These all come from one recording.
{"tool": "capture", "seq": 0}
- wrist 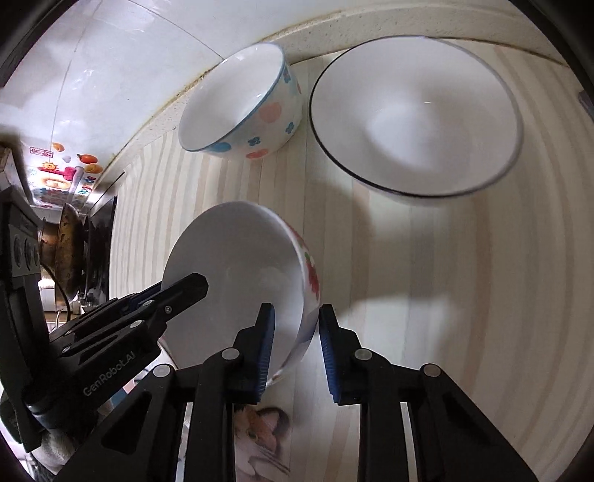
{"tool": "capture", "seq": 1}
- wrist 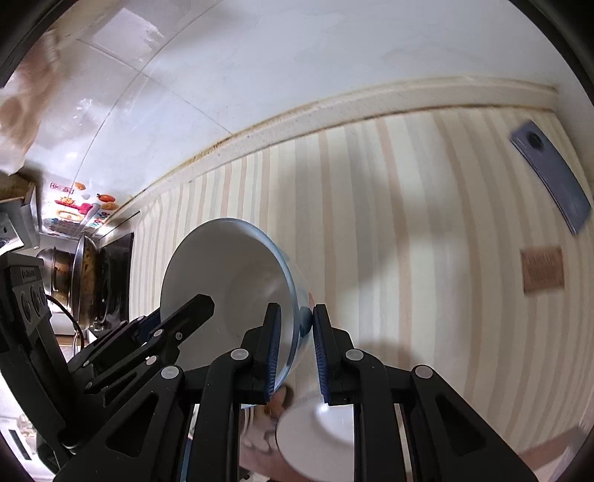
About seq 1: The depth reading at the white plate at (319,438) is 21.5 centimeters.
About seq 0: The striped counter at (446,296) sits 11.3 centimeters from the camera.
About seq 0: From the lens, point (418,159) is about 12.5 centimeters away.
